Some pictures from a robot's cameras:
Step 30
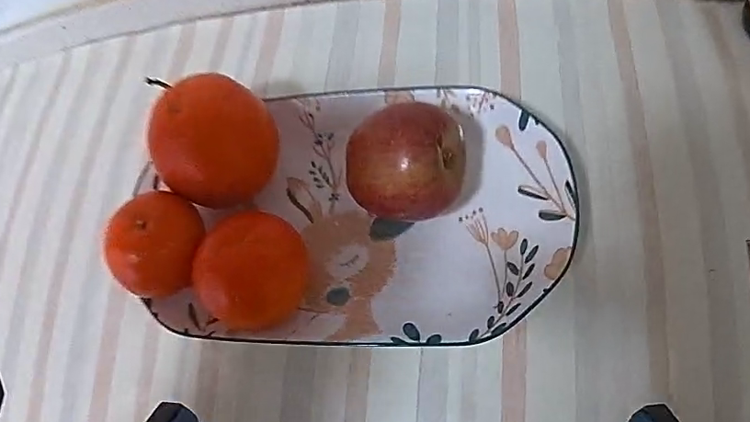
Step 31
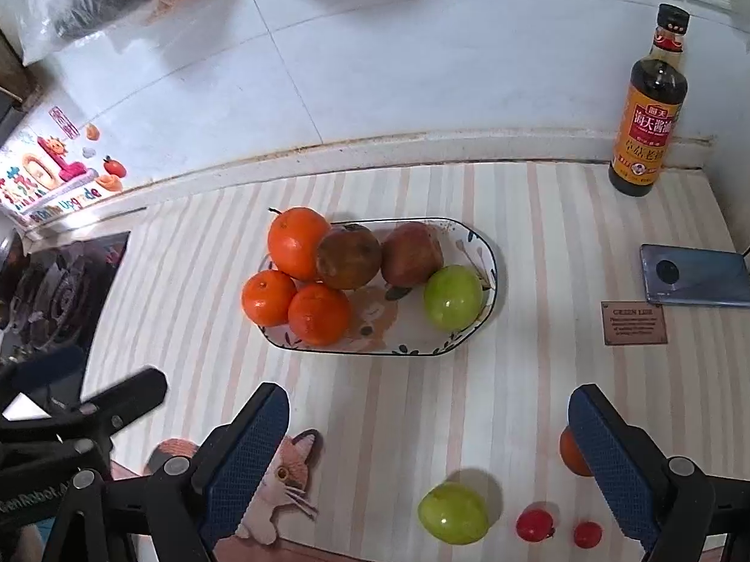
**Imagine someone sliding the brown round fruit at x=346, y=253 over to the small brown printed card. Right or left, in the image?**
right

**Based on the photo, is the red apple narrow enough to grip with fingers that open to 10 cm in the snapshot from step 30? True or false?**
true

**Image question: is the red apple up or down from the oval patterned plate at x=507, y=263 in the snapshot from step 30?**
up

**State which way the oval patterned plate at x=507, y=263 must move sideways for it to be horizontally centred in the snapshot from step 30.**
left

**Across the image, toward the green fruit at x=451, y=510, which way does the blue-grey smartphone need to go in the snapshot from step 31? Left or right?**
left

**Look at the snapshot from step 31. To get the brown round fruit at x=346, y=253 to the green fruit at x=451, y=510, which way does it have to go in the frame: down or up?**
down

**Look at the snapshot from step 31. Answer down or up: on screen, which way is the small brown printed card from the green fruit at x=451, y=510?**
up

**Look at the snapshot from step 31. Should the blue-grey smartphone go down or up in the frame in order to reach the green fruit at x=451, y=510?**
down

